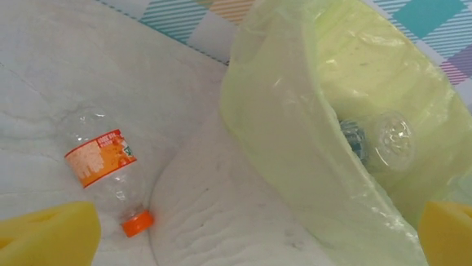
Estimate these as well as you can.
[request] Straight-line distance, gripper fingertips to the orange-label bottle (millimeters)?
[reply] 295
